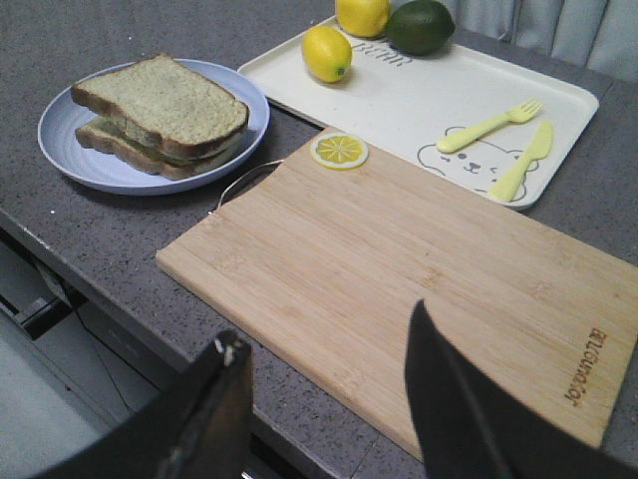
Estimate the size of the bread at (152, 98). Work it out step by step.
True size ≈ 14.6 cm
Edge pixels: (106, 72), (230, 143)
Size in pixels = √((230 − 106)² + (143 − 72)²) = 143 px
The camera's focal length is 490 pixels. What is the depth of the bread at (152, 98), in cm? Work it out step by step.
Depth = focal length × true size ÷ size in pixels = 490 × 14.6 ÷ 143 = 50.0 cm
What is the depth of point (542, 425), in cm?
7.2
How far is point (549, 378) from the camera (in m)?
0.33
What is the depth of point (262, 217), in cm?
42.5
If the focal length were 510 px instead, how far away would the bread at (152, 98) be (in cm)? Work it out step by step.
Depth = focal length × true size ÷ size in pixels = 510 × 14.6 ÷ 143 = 52.1 cm
